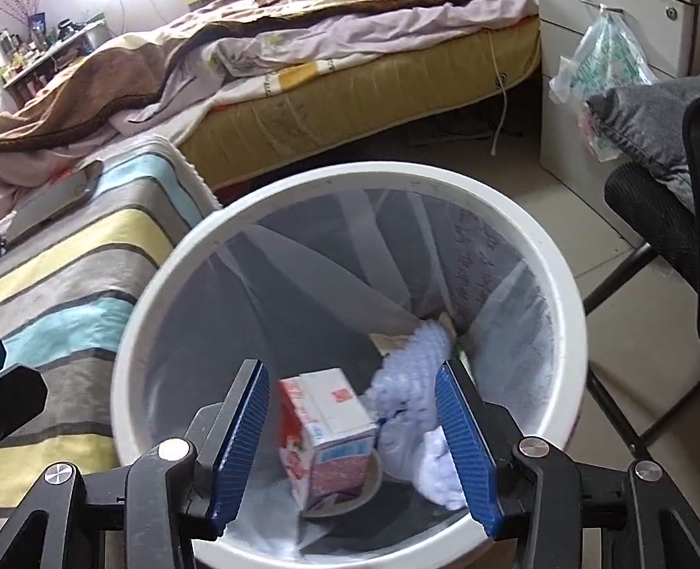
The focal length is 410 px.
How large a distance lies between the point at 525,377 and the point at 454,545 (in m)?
0.107

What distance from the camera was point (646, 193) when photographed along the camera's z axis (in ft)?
1.094

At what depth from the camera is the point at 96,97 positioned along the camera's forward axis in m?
0.751

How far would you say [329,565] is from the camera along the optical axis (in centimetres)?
11.9

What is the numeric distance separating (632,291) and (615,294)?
0.142 feet

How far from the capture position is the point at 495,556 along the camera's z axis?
0.463 meters

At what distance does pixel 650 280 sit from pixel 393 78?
686 millimetres

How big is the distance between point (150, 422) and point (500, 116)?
1056mm

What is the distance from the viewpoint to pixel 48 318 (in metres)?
0.243

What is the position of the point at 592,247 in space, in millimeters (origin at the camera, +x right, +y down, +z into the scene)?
(528, -76, 775)

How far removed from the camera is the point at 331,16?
77.3 centimetres

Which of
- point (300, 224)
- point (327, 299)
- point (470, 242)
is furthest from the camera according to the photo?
point (327, 299)

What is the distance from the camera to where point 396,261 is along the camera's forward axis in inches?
11.63

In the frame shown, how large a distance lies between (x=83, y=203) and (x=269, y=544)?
37.2 centimetres

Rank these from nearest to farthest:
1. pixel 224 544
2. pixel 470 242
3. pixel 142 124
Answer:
pixel 224 544
pixel 470 242
pixel 142 124

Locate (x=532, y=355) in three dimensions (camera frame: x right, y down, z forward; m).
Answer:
(0.093, 0.037, 0.192)

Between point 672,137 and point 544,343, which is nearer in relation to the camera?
point 544,343

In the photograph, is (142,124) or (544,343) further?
(142,124)

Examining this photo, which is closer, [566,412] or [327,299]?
[566,412]

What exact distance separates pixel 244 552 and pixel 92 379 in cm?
14.2

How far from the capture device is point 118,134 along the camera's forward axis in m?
0.767

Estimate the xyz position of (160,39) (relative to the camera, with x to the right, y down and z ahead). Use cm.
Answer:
(-50.2, -64.0, 84.9)

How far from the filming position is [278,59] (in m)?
0.752
